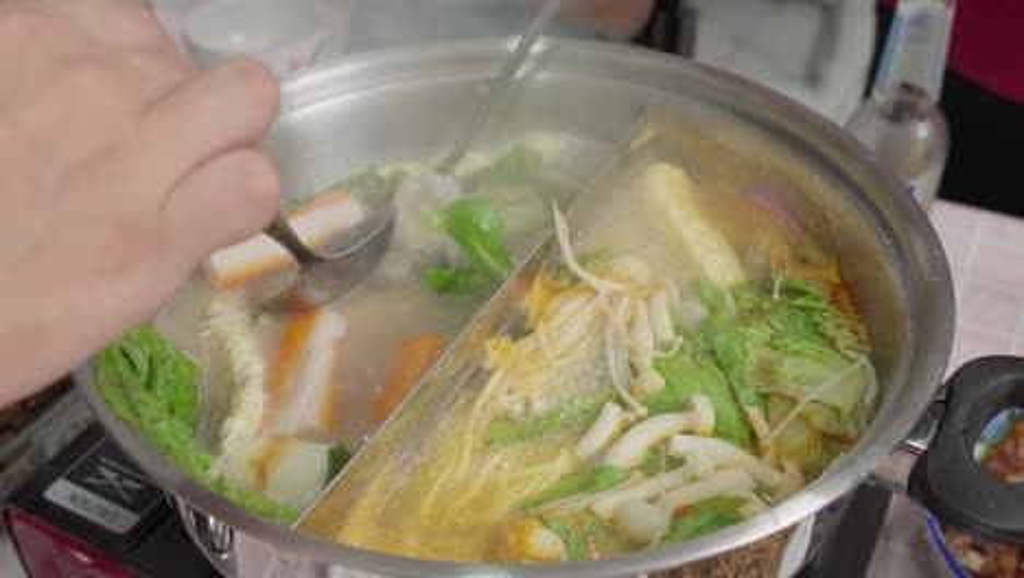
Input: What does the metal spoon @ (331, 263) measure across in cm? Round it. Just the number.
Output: 4
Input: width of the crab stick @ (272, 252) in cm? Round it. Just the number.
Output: 2
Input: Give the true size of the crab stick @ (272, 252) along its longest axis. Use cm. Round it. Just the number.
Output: 6
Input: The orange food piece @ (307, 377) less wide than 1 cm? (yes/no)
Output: No
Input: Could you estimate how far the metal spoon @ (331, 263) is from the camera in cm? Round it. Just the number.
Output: 64
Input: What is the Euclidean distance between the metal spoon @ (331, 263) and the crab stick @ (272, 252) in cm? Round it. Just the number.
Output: 3
